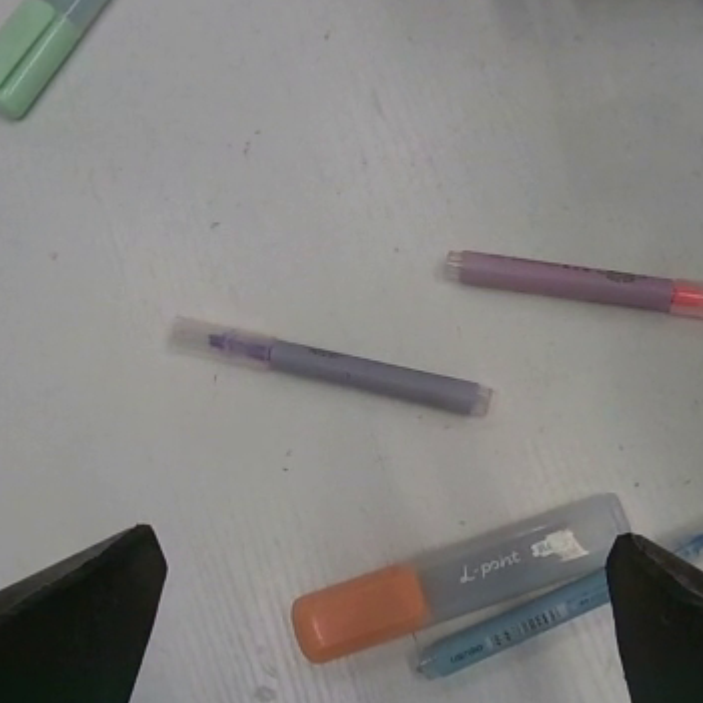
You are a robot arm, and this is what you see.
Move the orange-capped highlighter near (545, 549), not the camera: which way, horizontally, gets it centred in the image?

left

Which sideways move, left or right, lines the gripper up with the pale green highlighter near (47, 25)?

left

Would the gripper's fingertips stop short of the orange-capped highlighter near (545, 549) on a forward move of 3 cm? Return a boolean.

true

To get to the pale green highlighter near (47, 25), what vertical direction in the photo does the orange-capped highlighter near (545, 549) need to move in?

up

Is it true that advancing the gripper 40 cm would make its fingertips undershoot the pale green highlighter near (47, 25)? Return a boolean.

false

